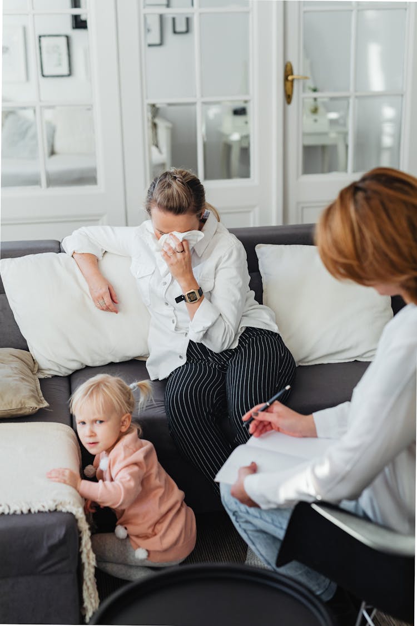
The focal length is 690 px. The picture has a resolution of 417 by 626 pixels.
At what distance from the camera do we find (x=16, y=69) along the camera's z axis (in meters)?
3.04

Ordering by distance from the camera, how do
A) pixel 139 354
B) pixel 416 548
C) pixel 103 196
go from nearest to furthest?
pixel 416 548 → pixel 139 354 → pixel 103 196

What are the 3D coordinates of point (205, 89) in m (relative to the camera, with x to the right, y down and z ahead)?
(-0.01, -1.02, 3.14)

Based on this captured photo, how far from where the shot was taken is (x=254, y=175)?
3.23 m

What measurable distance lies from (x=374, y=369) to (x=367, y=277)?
0.18 metres

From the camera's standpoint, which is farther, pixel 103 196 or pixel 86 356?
pixel 103 196

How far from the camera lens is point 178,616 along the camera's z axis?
117 centimetres

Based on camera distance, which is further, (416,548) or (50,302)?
(50,302)

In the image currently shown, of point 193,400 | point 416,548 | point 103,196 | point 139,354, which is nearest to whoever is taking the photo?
point 416,548

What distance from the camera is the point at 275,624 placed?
1146 millimetres

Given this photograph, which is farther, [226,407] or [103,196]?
[103,196]

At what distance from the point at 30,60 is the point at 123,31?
1.44 ft

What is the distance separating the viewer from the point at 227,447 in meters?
2.02

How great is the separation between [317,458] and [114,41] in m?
2.29

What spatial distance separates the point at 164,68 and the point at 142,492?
2002mm

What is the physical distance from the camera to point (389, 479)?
1.28m

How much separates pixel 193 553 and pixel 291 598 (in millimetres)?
895

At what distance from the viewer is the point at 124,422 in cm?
190

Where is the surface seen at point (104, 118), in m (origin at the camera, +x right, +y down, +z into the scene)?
(-0.46, -0.85, 3.00)

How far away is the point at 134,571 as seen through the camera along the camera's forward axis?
183 centimetres

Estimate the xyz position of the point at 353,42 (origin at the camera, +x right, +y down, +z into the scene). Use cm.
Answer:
(68, -126, 319)

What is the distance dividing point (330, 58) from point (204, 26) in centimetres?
61

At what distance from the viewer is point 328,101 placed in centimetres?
329
